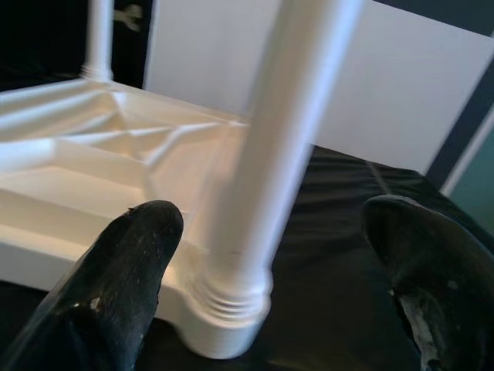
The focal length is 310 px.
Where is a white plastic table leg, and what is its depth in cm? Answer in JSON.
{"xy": [96, 69], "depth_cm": 61.9}
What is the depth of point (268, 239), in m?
0.178
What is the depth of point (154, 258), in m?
0.078
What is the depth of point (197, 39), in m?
0.772
